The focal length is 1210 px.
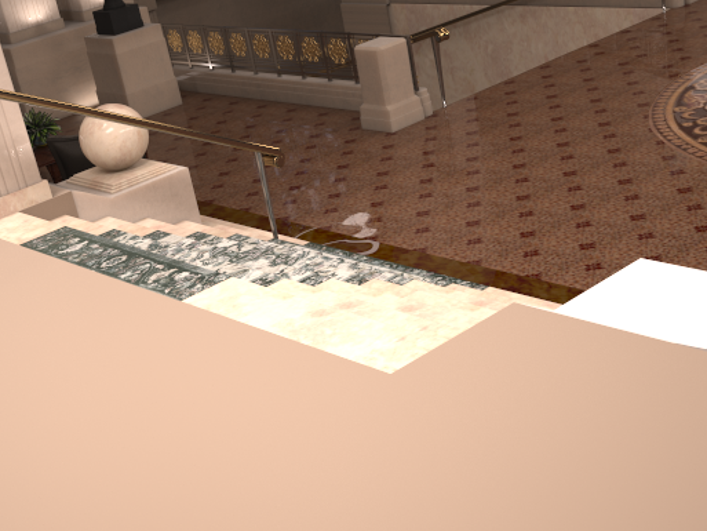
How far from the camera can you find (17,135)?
26.5 ft

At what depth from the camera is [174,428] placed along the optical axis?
16.0 feet

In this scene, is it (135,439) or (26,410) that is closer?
(135,439)

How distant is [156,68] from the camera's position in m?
14.3

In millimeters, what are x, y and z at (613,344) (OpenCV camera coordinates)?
(1046, 317, 4867)

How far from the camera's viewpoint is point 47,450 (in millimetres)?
4891

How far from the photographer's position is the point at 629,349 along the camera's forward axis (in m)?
4.80

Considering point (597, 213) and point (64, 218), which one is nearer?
point (64, 218)

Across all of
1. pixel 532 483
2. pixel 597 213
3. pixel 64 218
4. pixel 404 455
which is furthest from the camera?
pixel 597 213

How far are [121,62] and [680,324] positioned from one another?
9.91 meters

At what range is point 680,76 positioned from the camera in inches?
466

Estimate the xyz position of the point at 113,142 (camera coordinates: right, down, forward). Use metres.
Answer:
(-1.71, -0.87, 8.75)

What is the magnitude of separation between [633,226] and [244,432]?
15.0 feet

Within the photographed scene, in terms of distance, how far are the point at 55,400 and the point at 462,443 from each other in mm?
1948

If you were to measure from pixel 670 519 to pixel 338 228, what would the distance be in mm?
6071

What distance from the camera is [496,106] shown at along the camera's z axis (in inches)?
472

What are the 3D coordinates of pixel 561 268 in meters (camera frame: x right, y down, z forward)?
(1.38, 0.02, 8.09)

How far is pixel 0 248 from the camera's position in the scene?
745 centimetres

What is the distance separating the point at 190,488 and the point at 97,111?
387cm

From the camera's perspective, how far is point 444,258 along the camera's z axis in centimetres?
862

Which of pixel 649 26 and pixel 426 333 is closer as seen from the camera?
pixel 426 333

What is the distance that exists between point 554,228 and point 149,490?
4.98 metres

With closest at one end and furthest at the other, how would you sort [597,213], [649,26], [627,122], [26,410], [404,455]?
1. [404,455]
2. [26,410]
3. [597,213]
4. [627,122]
5. [649,26]
